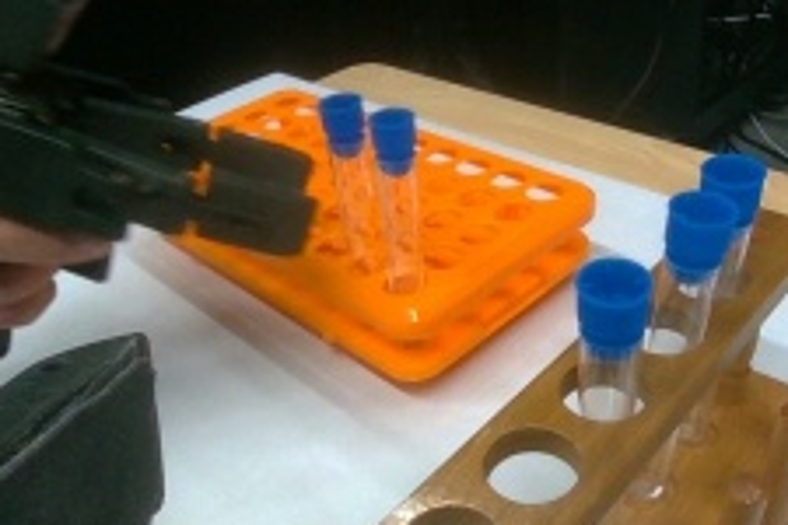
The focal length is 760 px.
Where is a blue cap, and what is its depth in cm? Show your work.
Position in the image: (614, 278)
Opposite edges: (612, 260), (612, 351)
Apparent size = 351 - 260 = 91 px
Real size: about 2.0 cm
Distance from the camera = focal length * real size / apparent size = 760 * 2.0 / 91 = 16.7 cm
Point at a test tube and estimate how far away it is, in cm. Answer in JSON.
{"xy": [394, 120], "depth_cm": 26.1}
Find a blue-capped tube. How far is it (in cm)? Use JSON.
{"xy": [341, 106], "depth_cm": 27.6}
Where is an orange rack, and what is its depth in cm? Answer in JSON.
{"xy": [506, 211], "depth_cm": 34.6}
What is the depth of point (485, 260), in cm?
31.0
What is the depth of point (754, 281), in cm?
22.3
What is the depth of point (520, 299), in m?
0.340
